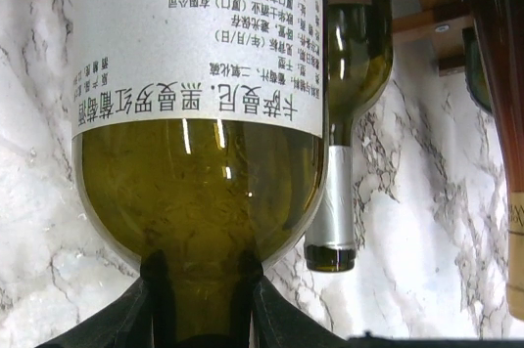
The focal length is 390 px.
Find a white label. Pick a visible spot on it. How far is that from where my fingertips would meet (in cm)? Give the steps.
Where the fingertips would meet: pixel (208, 275), depth ≈ 14.9 cm
White label: pixel (165, 53), depth ≈ 8.2 cm
Forward = object depth - fingertip depth = 8.2 - 14.9 = -6.7 cm
Right of the fingertips ≈ -0.7 cm
Down from the fingertips ≈ -5.6 cm
Total distance = sqrt(forward^2 + right^2 + down^2) = sqrt((-6.7)^2 + (-0.7)^2 + (-5.6)^2) = 8.8 cm
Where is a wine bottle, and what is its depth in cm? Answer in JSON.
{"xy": [501, 11], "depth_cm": 16.7}
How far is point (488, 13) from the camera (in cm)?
17.2
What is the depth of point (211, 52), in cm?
8.1
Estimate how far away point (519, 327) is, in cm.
36.1
